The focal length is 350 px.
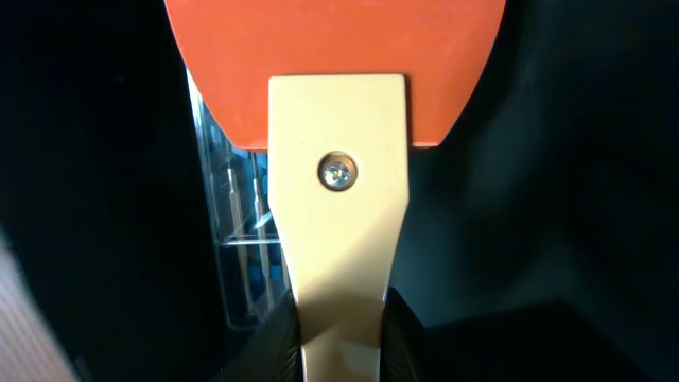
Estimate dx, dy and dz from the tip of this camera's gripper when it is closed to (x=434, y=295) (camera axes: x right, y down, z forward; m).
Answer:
(0.052, 0.021, 0.086)

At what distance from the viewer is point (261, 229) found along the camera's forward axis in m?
0.167

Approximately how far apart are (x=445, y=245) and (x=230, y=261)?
108 mm

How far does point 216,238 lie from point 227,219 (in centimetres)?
1.2

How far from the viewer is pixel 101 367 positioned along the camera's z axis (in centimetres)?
11.5

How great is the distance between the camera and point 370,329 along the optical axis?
0.110m

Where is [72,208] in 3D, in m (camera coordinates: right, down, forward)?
(-0.094, 0.007, 0.122)

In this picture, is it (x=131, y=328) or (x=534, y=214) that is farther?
(x=534, y=214)

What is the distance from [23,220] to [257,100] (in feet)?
0.262

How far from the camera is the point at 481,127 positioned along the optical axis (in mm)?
157

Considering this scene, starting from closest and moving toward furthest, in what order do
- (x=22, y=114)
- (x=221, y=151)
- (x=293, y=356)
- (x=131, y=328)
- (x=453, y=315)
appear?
(x=293, y=356), (x=22, y=114), (x=131, y=328), (x=221, y=151), (x=453, y=315)

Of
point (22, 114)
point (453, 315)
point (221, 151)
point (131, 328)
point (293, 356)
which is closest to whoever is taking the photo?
point (293, 356)

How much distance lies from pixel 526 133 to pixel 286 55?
0.377ft

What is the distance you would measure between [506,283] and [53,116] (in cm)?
21.1

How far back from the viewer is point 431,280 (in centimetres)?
17.8

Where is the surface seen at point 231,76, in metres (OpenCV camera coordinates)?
(-0.034, -0.037, 0.112)

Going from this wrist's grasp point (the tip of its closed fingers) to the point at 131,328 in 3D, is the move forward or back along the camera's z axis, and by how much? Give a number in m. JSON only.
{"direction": "forward", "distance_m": 0.038}

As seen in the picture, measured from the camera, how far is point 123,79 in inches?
5.81

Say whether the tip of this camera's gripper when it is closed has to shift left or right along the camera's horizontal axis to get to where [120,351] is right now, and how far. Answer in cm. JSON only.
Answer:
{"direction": "left", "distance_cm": 7.9}

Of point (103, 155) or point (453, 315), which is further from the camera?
point (453, 315)

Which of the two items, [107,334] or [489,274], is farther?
[489,274]

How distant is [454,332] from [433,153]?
0.097m

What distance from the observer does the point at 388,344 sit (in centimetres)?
7.4

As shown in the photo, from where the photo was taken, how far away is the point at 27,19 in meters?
0.116

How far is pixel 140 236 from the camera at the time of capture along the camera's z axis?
0.500 feet

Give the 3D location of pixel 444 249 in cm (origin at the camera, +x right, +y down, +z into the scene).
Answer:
(5.4, 3.0, 17.3)

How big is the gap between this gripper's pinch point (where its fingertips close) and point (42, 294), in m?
0.089
